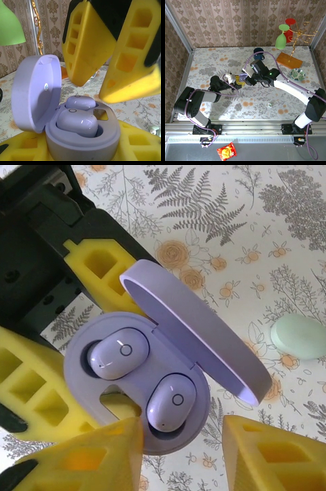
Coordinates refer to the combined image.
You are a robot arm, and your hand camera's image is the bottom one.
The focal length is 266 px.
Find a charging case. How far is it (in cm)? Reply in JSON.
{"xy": [179, 442], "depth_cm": 9.8}
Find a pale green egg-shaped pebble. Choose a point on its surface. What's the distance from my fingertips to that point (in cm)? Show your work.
Where the fingertips would meet: pixel (183, 428), depth ≈ 9.3 cm
Pale green egg-shaped pebble: pixel (300, 337), depth ≈ 27.1 cm
Forward = object depth - fingertip depth = 27.1 - 9.3 = 17.8 cm
Right of the fingertips ≈ 12.2 cm
Down from the fingertips ≈ -2.6 cm
Total distance = sqrt(forward^2 + right^2 + down^2) = sqrt(17.8^2 + 12.2^2 + (-2.6)^2) = 21.7 cm
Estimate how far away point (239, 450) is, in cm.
7.1
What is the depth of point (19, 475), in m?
0.058
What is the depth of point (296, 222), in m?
0.342
